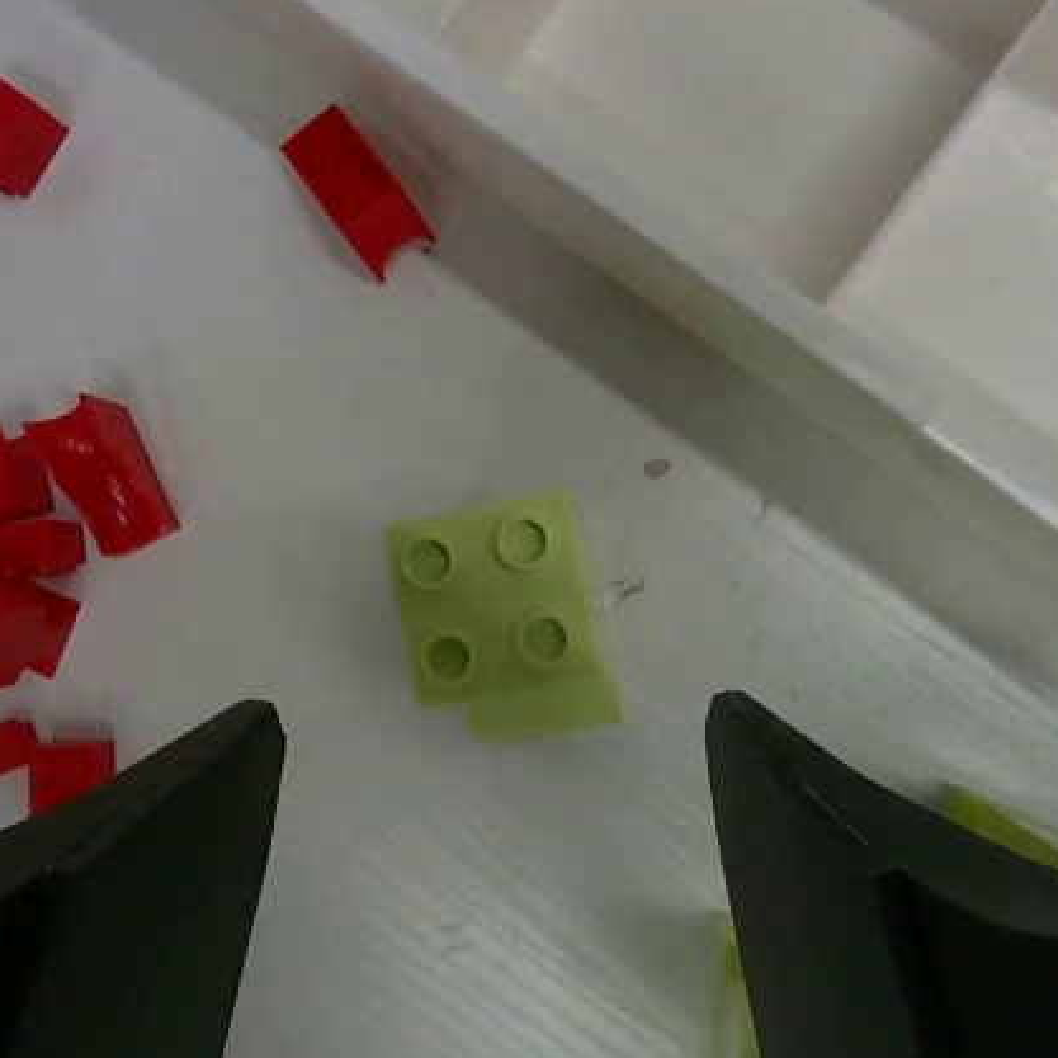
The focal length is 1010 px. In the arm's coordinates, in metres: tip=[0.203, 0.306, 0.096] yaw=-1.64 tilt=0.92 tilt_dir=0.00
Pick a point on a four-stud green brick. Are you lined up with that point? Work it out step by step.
Four-stud green brick: at (503, 615)
Going straight down, the gripper lands at: (505, 710)
Error right in the picture ≈ 0.000 m
Error up in the picture ≈ 0.015 m
Picture right, in the arm's axes = (cos(yaw), sin(yaw)) = (cos(-1.64), sin(-1.64)) = (-0.069, -0.998)
Picture up, in the arm's axes = (-sin(yaw), cos(yaw)) = (0.998, -0.069)
Move = error right · picture right + error up · picture up = 0.000 · (-0.069, -0.998) + 0.015 · (0.998, -0.069) = (0.015, -0.001) m
Target = tip + move = (0.203, 0.306) + (0.015, -0.001) = (0.218, 0.305) m
Length of the move = √(0.015² + (-0.001)²) = 0.015 m
Lined up (within 0.02 m)? 0.015 < 0.02, so yes
